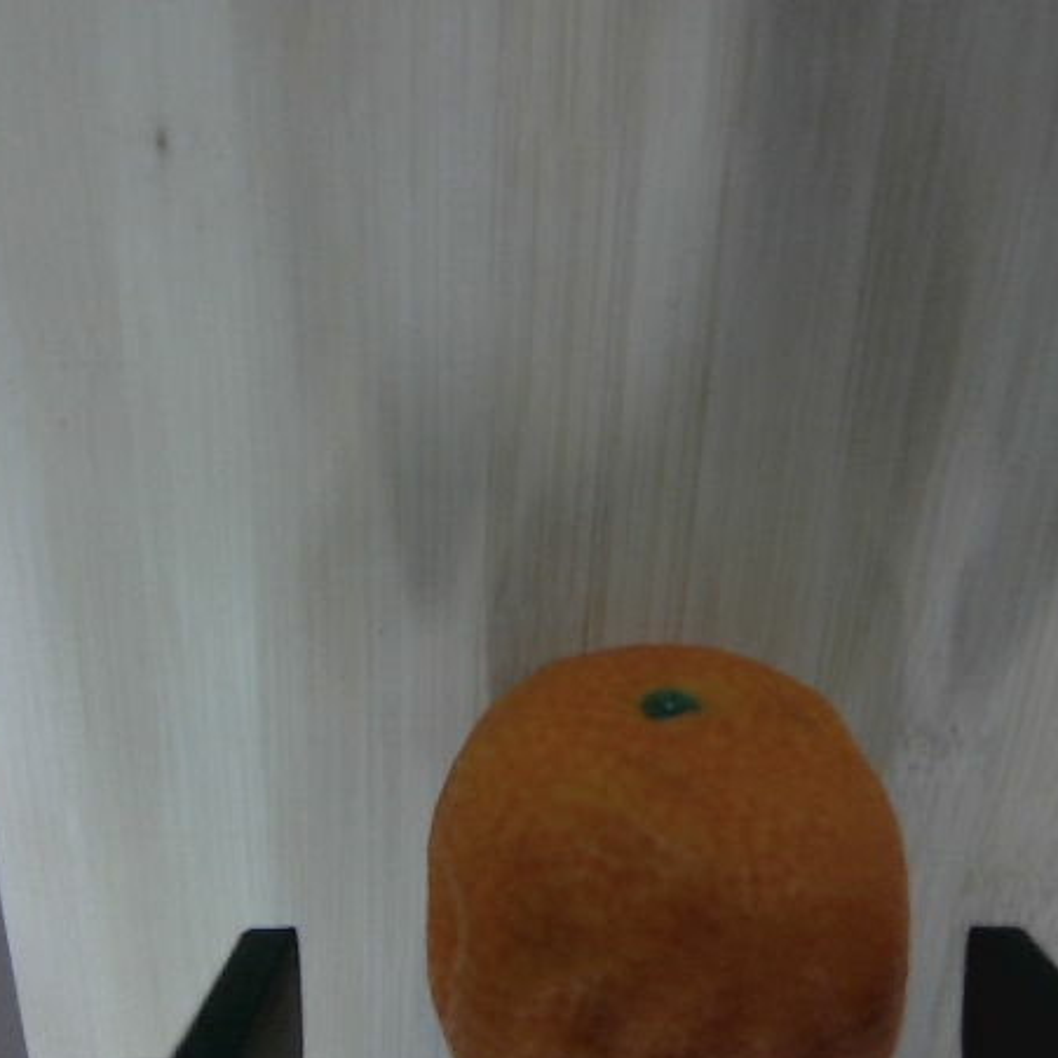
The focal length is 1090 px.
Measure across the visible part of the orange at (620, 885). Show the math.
Real size ≈ 6.5 cm
Endpoints: (430, 885), (906, 885)
Apparent size = 906 - 430 = 476 px
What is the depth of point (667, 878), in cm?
13.3
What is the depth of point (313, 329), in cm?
17.3
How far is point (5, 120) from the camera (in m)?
0.163
